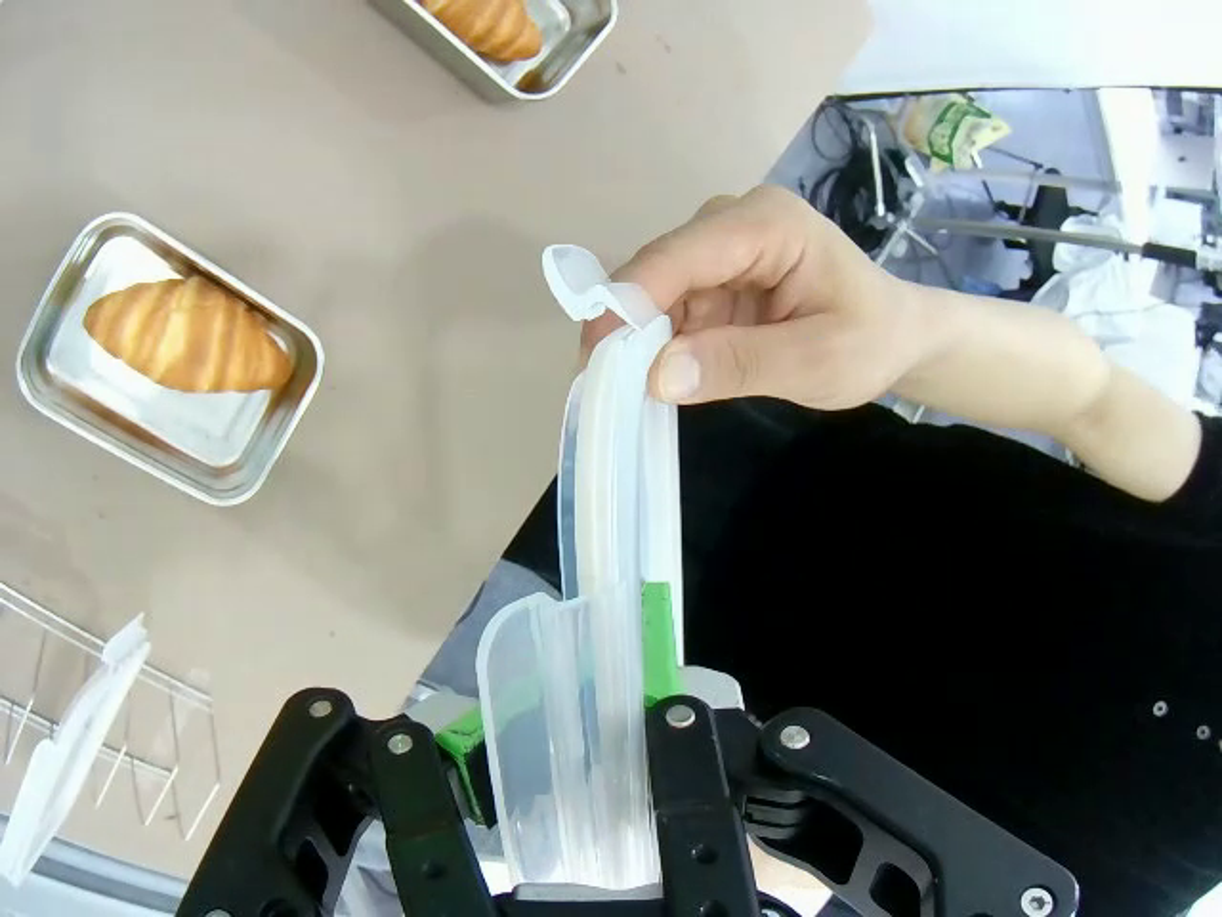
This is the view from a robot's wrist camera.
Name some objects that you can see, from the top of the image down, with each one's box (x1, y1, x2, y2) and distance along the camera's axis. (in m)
1. metal tray: [370, 0, 619, 101]; 0.470 m
2. metal tray: [17, 214, 323, 506]; 0.432 m
3. croissant: [84, 277, 292, 392]; 0.359 m
4. metal wire rack: [0, 583, 221, 841]; 0.451 m

